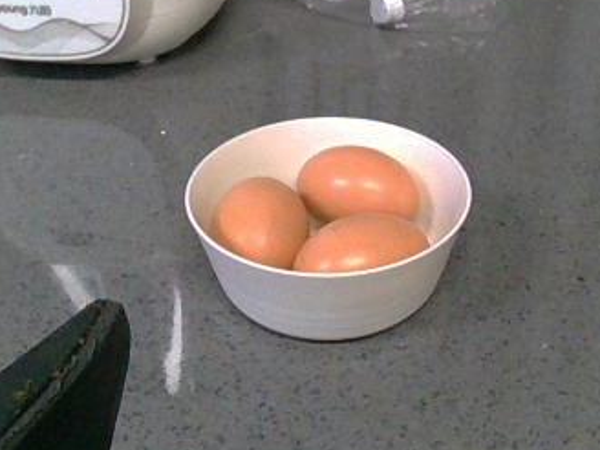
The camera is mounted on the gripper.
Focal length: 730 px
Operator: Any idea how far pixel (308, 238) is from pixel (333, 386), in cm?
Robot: roughly 6.3 centimeters
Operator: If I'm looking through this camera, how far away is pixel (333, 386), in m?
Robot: roughly 0.281 meters
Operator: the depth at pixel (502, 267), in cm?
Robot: roughly 33.1 centimeters
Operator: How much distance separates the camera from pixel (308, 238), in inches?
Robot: roughly 12.2 inches
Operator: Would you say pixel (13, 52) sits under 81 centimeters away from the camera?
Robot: yep
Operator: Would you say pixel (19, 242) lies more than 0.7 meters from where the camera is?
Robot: nope
